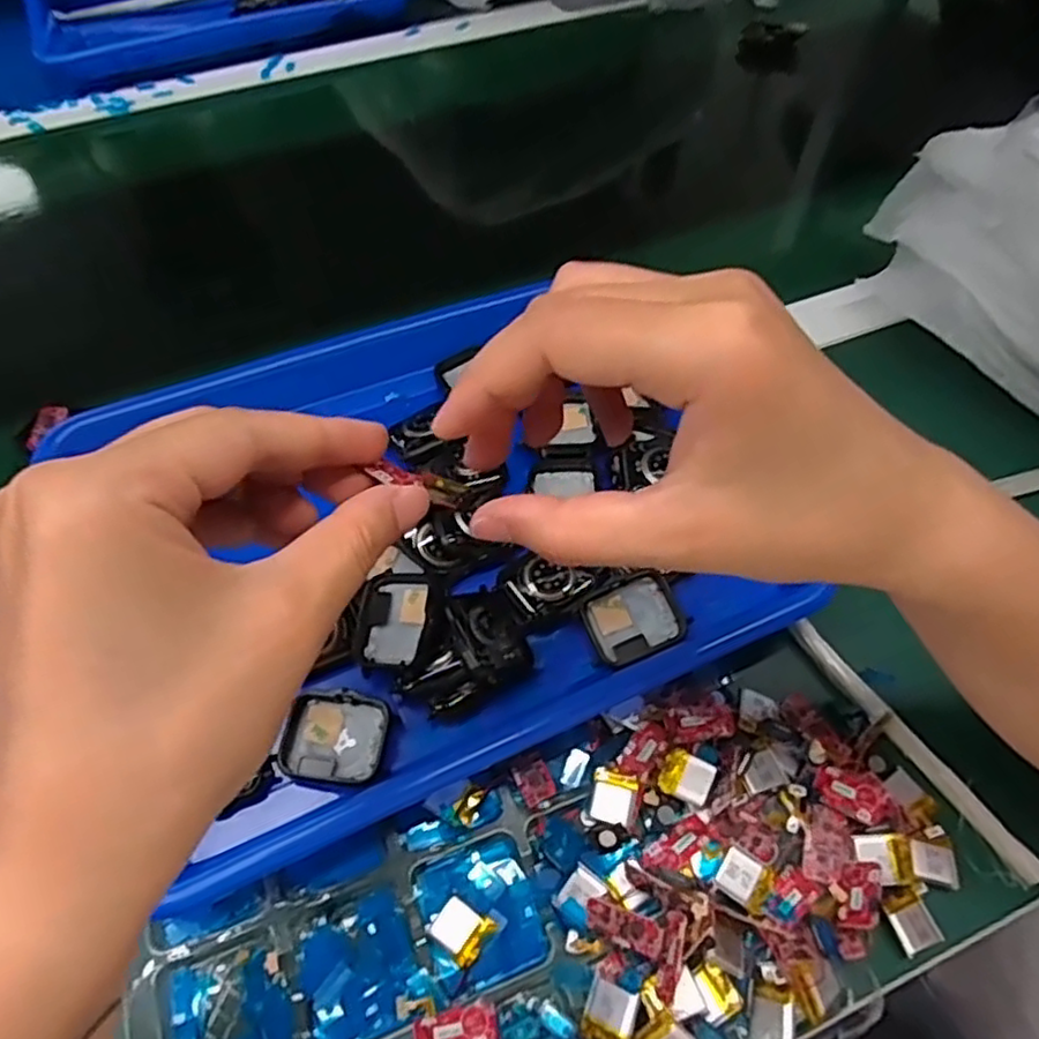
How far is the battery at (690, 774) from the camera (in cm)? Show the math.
Opposite edges: (660, 766), (712, 789)
True span ≈ 2.3 cm
Apparent span = sqrt((712 - 660)^2 + (789 - 766)^2) = 57 px
Focal length ≈ 750 px
Distance from the camera = focal length * true span / apparent span = 750 * 2.3 / 57 = 30.3 cm
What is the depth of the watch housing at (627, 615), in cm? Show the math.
Opposite edges: (590, 641), (674, 599)
True span ≈ 4.3 cm
Apparent span = sqrt((674 - 590)^2 + (641 - 599)^2) = 94 px
Distance from the camera = focal length * true span / apparent span = 750 * 4.3 / 94 = 34.3 cm
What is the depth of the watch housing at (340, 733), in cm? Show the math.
Opposite edges: (280, 738), (388, 738)
True span ≈ 4.5 cm
Apparent span = 388 - 280 = 108 px
Distance from the camera = focal length * true span / apparent span = 750 * 4.5 / 108 = 31.2 cm
